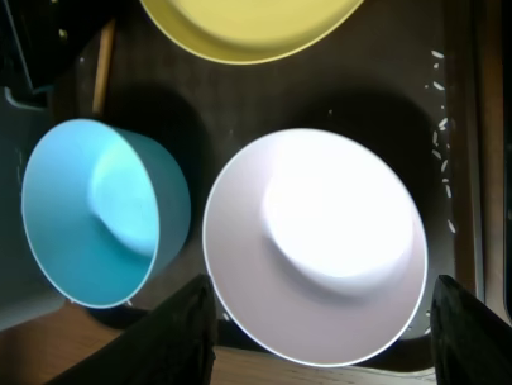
Is the light blue bowl seen at (104, 186) less than 25 cm wide from edge to edge?
a) No b) Yes
b
Which lateral direction should the light blue bowl seen at (104, 186) be displaced in so that it is horizontally centred in the frame, the camera remaining stationary?
a) right b) left
a
